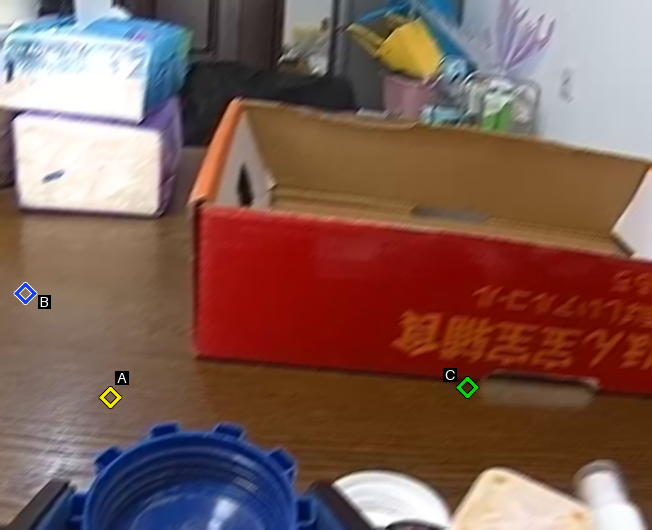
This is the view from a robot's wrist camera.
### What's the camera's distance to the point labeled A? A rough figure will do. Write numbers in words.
Ten inches

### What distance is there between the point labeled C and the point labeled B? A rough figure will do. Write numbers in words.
Nine inches

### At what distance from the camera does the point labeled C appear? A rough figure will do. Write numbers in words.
Twelve inches

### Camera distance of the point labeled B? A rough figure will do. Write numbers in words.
Thirteen inches

